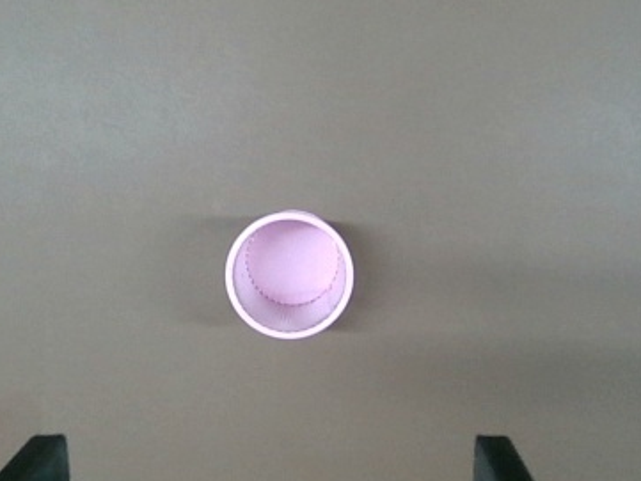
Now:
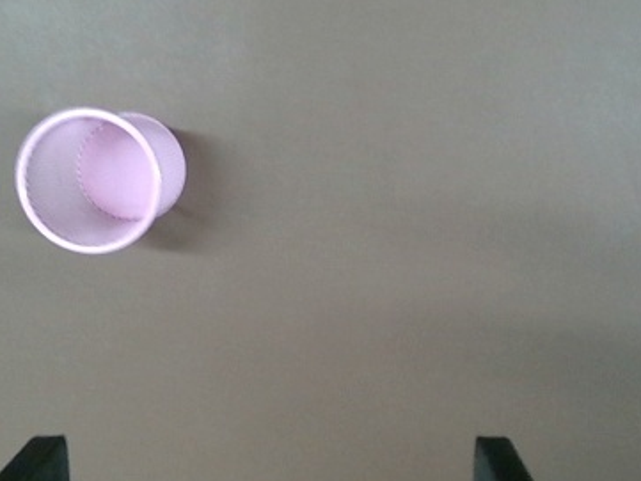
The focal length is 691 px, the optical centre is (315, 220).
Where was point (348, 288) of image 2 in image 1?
[494, 350]
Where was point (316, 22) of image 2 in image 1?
[449, 118]
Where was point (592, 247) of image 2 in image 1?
out of view
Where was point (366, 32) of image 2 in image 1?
[493, 124]
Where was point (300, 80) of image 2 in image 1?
[438, 170]
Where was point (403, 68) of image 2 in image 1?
[527, 152]
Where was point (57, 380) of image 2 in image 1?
[232, 459]
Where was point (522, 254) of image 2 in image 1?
out of view
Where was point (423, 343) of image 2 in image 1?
[564, 395]
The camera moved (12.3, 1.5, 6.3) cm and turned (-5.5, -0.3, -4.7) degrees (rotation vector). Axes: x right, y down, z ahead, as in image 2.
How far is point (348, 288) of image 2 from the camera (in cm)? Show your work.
Match in image 1: (494, 350)
Lens distortion: small
Corrected for the turn = (494, 350) rotated by (5.5, 0.3, 4.7) degrees = (487, 297)
Disparity in x = 487 - 348 = 139 px
Pixels from centre = 487 - 315 = 172 px
Depth = (focal length * move right - pixels from centre * move ahead) / disparity = (691 * 12.3 - 172 * 6.3) / 139 = (8499.3 - 1083.6) / 139 = 7415.7 / 139 = 53.4 cm
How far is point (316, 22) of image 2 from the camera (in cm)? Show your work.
Match in image 1: (449, 118)
Lens distortion: small
Corrected for the turn = (449, 118) rotated by (5.5, 0.3, 4.7) degrees = (466, 61)
Disparity in x = 466 - 316 = 150 px
Pixels from centre = 466 - 315 = 151 px
Depth = (focal length * move right - pixels from centre * move ahead) / disparity = (691 * 12.3 - 151 * 6.3) / 150 = (8499.3 - 951.3) / 150 = 7548 / 150 = 50.3 cm
